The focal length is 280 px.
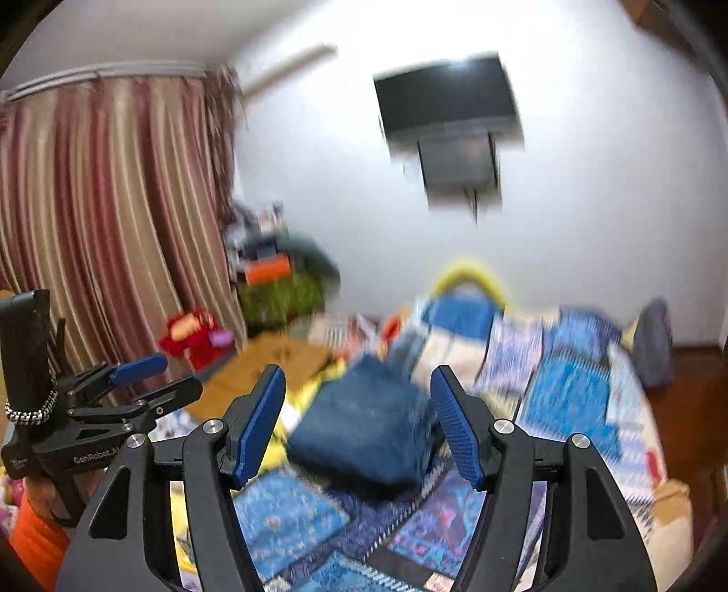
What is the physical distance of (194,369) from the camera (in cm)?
106.4

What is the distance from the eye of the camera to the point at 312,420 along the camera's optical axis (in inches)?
17.77

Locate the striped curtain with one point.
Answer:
(105, 218)

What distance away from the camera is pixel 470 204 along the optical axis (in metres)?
1.36

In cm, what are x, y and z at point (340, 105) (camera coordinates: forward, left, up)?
(147.1, 9.6, 124.1)

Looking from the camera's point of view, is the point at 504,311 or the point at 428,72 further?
the point at 428,72

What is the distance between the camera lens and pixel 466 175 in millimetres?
1245

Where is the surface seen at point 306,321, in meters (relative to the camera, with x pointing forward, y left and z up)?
(1.370, 0.243, -0.102)

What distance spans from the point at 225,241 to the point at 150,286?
2.211 ft

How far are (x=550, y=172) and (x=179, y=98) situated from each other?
2.50 meters

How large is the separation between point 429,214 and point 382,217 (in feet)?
0.96

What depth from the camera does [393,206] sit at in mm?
1585

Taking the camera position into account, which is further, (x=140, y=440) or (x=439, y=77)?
(x=439, y=77)

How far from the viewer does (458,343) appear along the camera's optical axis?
0.72 metres

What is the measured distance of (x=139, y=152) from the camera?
3.920 feet

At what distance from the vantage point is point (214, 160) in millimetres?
1750

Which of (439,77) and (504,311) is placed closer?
(504,311)

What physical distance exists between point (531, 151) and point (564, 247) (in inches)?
20.72
